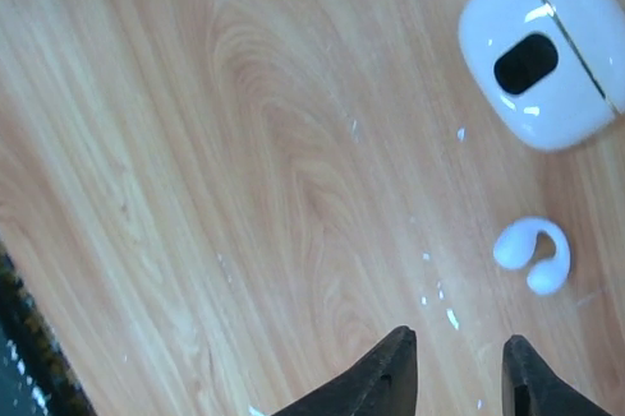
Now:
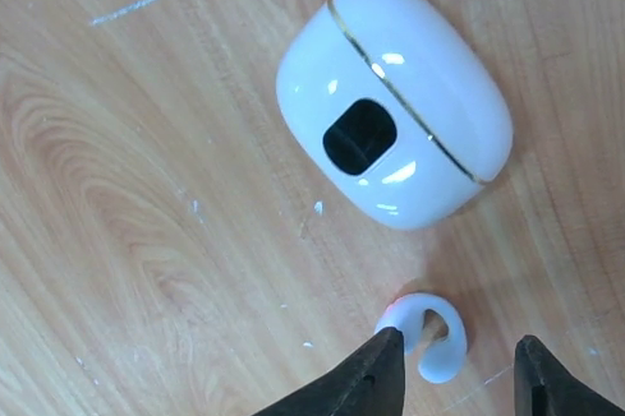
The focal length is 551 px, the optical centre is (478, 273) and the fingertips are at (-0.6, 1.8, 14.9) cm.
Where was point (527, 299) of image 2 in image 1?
out of view
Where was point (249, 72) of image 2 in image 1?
[425, 14]
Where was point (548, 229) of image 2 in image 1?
out of view
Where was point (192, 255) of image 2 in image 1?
[342, 169]
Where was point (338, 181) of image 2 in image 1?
[495, 103]
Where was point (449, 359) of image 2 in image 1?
[552, 277]
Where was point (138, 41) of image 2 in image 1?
out of view
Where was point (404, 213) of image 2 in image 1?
[544, 135]
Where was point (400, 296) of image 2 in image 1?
[518, 219]
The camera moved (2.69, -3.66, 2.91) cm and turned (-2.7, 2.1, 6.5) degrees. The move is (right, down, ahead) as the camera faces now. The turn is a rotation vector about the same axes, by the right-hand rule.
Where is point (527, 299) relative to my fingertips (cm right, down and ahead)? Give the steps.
Match in image 1: out of view, so can't triangulate
Estimated depth ≈ 15.7 cm
Right of the camera = (x - centre x) × depth / focal length = (527 - 478) × 15.7 / 551 = 1.4 cm
Down from the camera = (y - centre y) × depth / focal length = (299 - 273) × 15.7 / 551 = 0.7 cm
From the fingertips = (right, down, depth) - fingertips = (1.4, 0.7, 15.7) - (-0.6, 1.8, 14.9) = (2.0, -1.1, 0.8) cm
Would closing now pinch that exact spot? maybe
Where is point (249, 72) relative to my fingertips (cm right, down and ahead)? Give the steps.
Match in image 1: (425, 14)
Lens distortion: small
Without the rotation = (425, 14) rotated by (2.7, -2.1, -6.5) degrees = (372, -11)
Disparity in x = 372 - 249 = 123 px
Pixels from centre = 372 - 478 = -106 px
Depth = (focal length × move right - pixels from centre × move ahead) / disparity = (551 × 2.69 - (-106) × 2.91) / 123 = (1482.19 - (-308.46)) / 123 = 1790.65 / 123 = 14.6 cm
Right of the camera = (x - centre x) × depth / focal length = (249 - 478) × 14.6 / 551 = -6.1 cm
Down from the camera = (y - centre y) × depth / focal length = (72 - 273) × 14.6 / 551 = -5.3 cm
From the fingertips = (right, down, depth) - fingertips = (-6.1, -5.3, 14.6) - (-0.6, 1.8, 14.9) = (-5.5, -7.1, -0.3) cm
Would closing now pinch that exact spot? no
